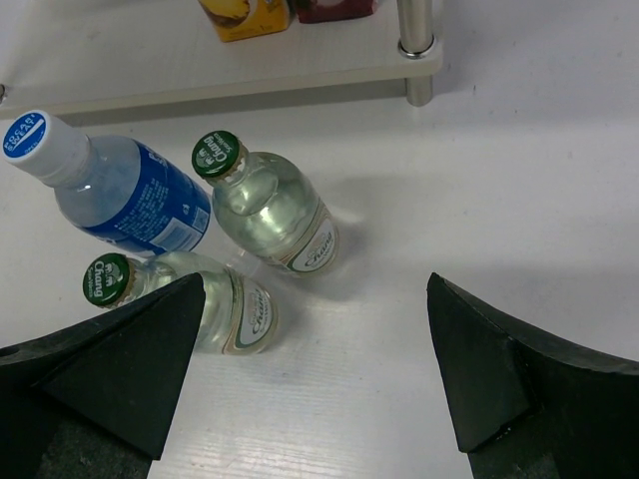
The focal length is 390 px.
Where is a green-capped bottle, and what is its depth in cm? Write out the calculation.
Position in the image: (270, 209)
Endpoints: (230, 237), (298, 169)
Size in the image = √((298 - 230)² + (237 - 169)²) = 96 px
True size ≈ 5.8 cm
Distance from the camera = focal length × true size / size in the image = 390 × 5.8 / 96 = 23.6 cm
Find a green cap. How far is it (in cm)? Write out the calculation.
Position in the image: (107, 276)
Endpoints: (99, 305), (115, 253)
Size in the image = √((115 - 99)² + (305 - 253)²) = 54 px
True size ≈ 2.6 cm
Distance from the camera = focal length × true size / size in the image = 390 × 2.6 / 54 = 18.8 cm
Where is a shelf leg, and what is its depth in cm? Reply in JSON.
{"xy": [413, 35], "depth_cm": 29.3}
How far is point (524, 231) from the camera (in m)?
0.31
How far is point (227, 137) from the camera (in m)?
0.20
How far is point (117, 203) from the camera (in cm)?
21.0
